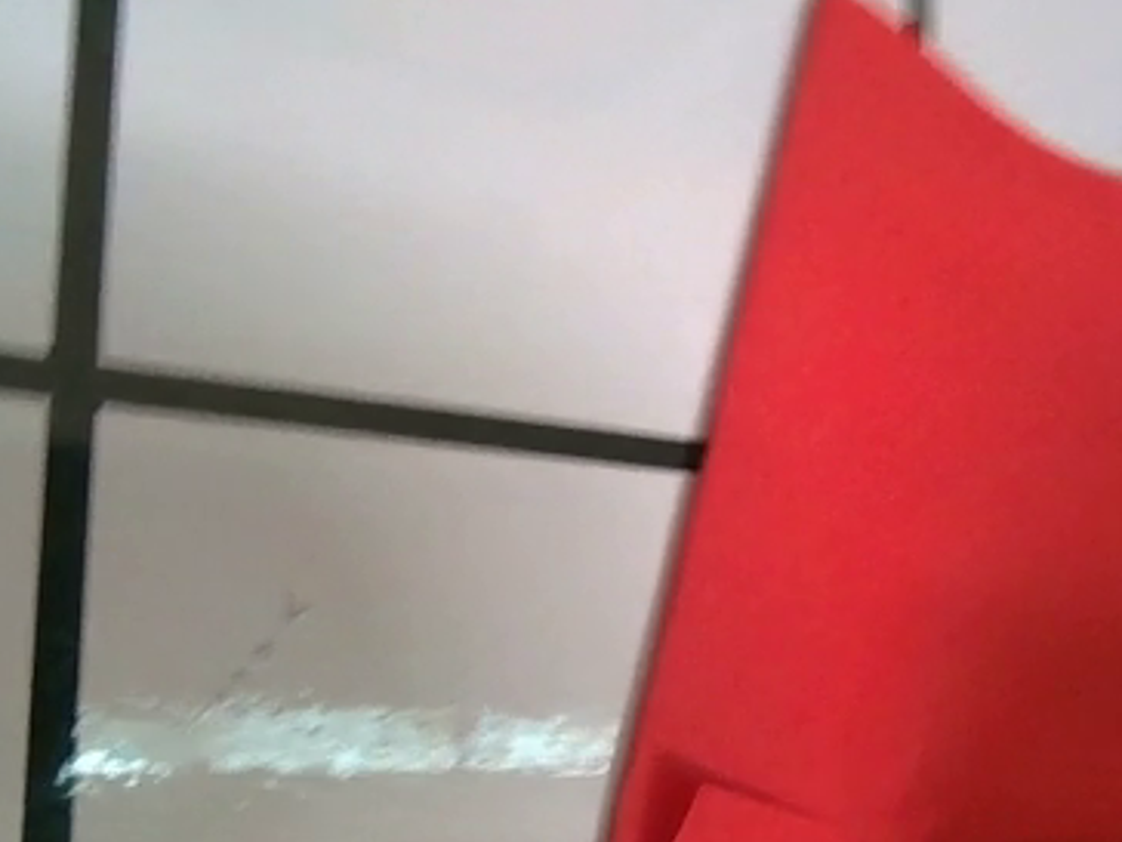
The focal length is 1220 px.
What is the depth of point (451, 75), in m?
0.126
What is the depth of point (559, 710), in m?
0.128
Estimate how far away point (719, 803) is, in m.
0.137
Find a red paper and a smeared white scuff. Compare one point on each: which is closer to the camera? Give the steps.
Red paper: at (1037, 581), depth ≈ 16.7 cm
Smeared white scuff: at (241, 738), depth ≈ 11.1 cm
Depths: 11.1 < 16.7
Closer to the camera: smeared white scuff
